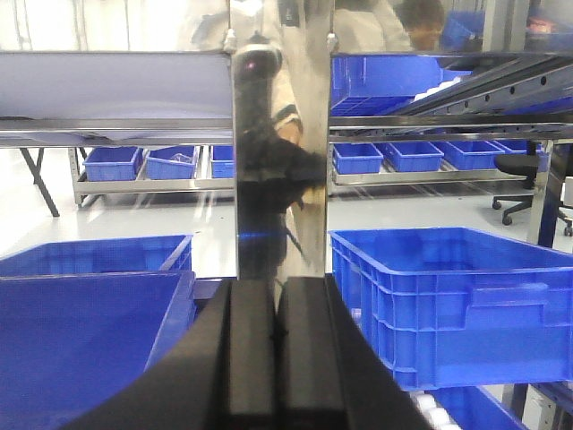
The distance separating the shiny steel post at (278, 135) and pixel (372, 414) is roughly 5.0 inches.
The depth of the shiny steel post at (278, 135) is 7.1 inches.
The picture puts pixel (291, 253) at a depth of 7.8 inches.
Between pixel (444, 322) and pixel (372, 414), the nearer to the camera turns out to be pixel (372, 414).
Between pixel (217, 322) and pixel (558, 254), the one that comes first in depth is pixel (217, 322).
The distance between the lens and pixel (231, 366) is 3.4 inches.
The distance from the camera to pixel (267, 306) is 4.0 inches.
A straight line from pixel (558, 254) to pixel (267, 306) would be 29.2 inches long.
